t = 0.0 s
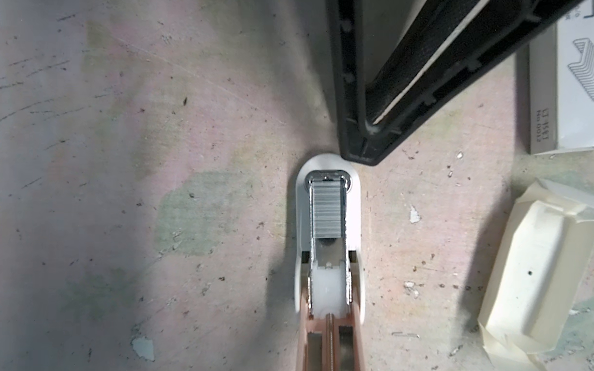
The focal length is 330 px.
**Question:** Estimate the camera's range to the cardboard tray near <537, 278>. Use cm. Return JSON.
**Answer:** {"answer_cm": 13.4}

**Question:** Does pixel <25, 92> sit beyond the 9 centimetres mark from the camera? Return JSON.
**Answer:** {"answer": true}

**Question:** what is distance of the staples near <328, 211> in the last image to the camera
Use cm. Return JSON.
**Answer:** {"answer_cm": 13.3}

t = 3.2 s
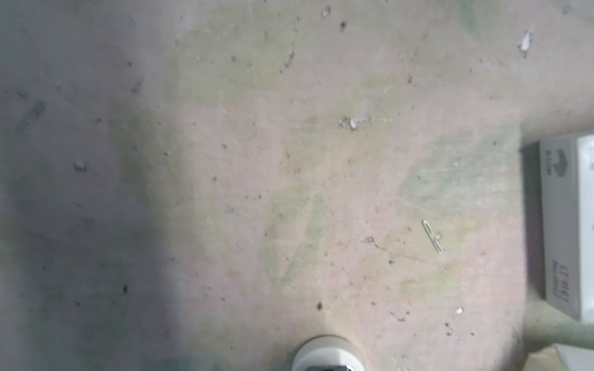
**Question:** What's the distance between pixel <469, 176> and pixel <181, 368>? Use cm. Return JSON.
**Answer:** {"answer_cm": 12.1}

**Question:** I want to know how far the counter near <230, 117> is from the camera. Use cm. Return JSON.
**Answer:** {"answer_cm": 10.9}

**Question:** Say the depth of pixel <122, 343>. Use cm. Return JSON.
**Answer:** {"answer_cm": 11.9}

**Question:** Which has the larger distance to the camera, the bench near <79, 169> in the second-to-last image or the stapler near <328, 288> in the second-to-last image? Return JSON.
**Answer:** {"answer": "bench"}

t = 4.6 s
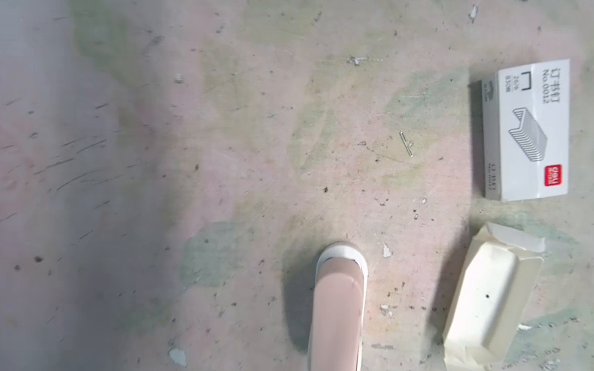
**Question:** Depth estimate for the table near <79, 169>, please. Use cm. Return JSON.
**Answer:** {"answer_cm": 18.5}

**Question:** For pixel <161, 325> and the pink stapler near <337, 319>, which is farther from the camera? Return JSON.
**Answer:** {"answer": "pixel <161, 325>"}

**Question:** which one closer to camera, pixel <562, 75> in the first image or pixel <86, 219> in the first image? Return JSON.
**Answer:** {"answer": "pixel <562, 75> in the first image"}

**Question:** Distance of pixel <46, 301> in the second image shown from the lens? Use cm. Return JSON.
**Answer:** {"answer_cm": 12.0}

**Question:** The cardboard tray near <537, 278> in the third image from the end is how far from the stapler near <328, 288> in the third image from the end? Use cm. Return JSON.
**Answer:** {"answer_cm": 9.7}

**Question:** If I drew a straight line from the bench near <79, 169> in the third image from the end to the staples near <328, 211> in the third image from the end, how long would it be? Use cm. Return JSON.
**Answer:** {"answer_cm": 10.9}

